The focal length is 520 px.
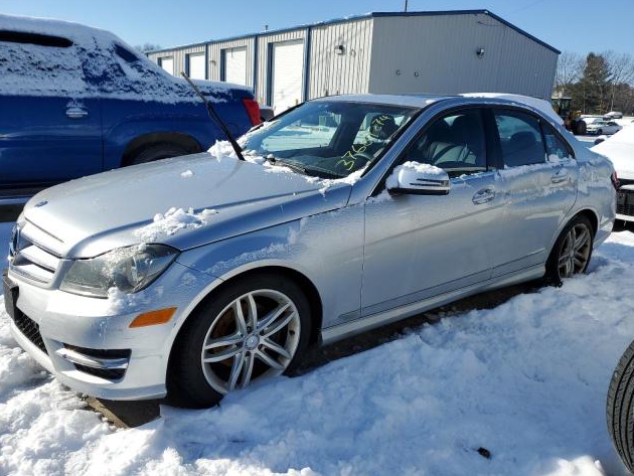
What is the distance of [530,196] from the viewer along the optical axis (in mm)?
3783

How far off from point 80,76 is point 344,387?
14.0ft

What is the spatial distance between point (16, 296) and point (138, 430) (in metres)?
0.90

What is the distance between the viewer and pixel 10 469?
6.89 feet

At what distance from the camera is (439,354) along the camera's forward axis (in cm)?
304

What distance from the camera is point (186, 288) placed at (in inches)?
88.4

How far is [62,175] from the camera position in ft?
17.0

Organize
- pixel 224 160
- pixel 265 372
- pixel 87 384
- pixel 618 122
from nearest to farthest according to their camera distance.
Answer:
pixel 87 384
pixel 265 372
pixel 224 160
pixel 618 122

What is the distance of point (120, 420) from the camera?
2.51 meters

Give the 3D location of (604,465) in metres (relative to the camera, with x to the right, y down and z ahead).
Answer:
(1.25, 0.99, 2.28)

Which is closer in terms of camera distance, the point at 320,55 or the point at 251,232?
the point at 251,232

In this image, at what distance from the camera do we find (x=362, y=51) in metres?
22.1

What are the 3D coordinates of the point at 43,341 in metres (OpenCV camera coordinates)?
(-1.23, 0.47, 2.36)

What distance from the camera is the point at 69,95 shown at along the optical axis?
5.09m

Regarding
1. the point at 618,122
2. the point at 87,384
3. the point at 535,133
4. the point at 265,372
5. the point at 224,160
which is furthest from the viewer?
the point at 618,122

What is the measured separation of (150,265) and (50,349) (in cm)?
61

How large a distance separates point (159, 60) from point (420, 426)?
4028 centimetres

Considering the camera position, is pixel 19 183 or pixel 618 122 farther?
pixel 618 122

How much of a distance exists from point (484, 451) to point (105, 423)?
173 centimetres

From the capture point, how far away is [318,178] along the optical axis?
2.94m

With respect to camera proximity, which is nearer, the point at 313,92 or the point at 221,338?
the point at 221,338

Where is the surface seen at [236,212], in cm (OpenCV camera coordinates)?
(-38, -12, 249)

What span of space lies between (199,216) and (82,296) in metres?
0.61
